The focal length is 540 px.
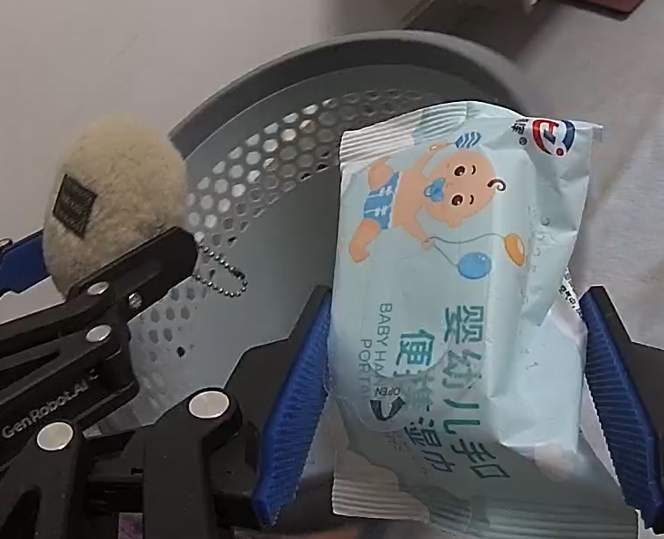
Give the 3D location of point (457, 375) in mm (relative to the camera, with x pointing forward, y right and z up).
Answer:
(93, 21, -19)

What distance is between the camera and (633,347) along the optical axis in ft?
0.284

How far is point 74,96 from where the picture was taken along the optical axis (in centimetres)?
63.5

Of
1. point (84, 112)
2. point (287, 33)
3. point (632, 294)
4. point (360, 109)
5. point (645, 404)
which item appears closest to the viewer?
point (645, 404)

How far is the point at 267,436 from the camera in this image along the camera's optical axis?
0.267 feet

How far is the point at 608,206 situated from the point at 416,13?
0.860 metres

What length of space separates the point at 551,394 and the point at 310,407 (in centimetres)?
4.5

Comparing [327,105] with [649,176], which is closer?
[649,176]

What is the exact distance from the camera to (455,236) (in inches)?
4.03

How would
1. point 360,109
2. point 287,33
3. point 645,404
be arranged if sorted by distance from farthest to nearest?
point 287,33 → point 360,109 → point 645,404

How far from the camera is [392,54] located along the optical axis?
0.944ft

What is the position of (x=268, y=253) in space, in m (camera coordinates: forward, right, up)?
(0.399, -0.047, 0.011)

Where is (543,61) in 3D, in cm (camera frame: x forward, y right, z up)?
(83.7, 36.1, 35.9)

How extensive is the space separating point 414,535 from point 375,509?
5.7 centimetres

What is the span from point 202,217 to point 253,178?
45mm

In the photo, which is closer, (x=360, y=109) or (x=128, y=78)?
(x=360, y=109)

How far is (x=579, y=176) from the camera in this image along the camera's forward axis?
107mm

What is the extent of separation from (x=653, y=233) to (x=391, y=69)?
0.590ft

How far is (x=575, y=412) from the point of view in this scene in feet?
0.298

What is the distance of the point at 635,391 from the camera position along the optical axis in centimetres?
7.7

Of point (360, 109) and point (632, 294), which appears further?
point (360, 109)

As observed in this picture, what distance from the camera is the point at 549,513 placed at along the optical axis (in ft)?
0.305

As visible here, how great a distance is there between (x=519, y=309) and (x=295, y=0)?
79.7 centimetres
